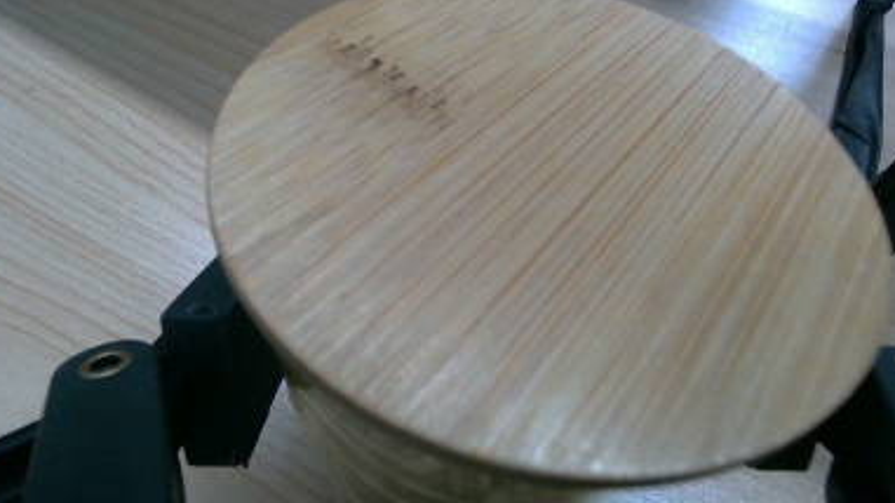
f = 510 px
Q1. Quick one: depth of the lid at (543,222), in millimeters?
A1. I'd say 44 millimeters.

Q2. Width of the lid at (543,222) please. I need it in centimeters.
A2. 5.8 centimeters or so.

